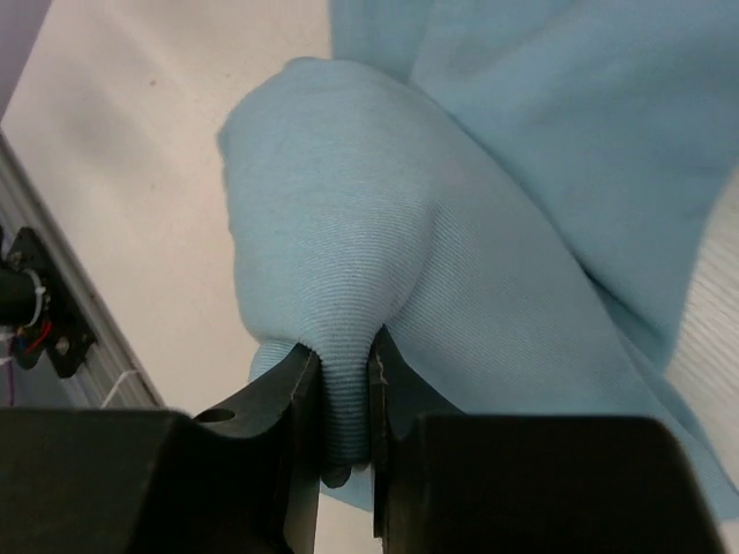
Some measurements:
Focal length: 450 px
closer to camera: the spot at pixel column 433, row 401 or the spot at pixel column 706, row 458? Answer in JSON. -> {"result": "spot at pixel column 433, row 401"}
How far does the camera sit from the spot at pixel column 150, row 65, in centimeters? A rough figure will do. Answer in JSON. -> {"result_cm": 45}
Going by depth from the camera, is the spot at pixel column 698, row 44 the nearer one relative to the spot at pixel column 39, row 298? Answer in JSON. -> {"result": true}
